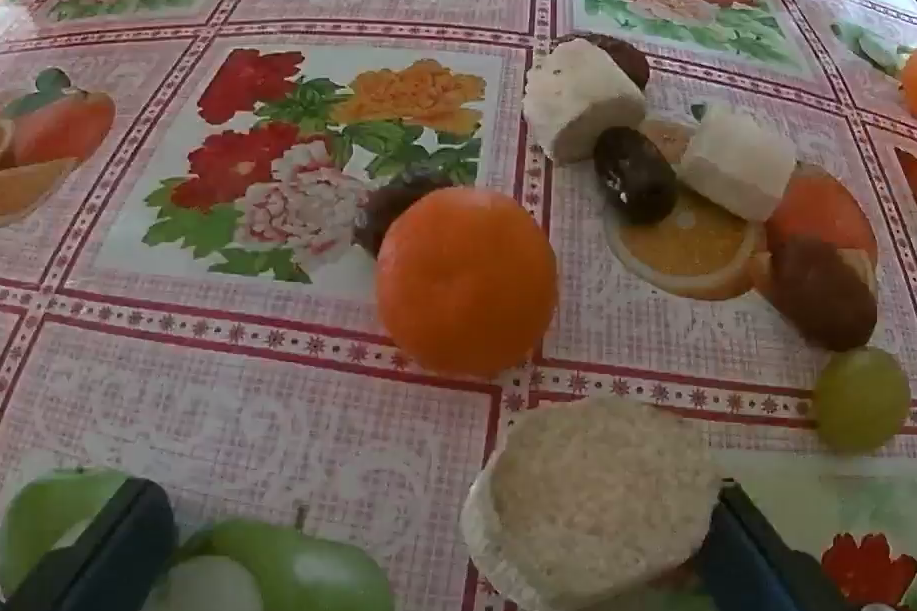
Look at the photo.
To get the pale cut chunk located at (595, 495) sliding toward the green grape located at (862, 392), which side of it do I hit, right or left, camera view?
left
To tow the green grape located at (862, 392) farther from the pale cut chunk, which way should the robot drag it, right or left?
right
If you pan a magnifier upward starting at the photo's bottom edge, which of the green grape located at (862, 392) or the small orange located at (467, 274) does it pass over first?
the green grape
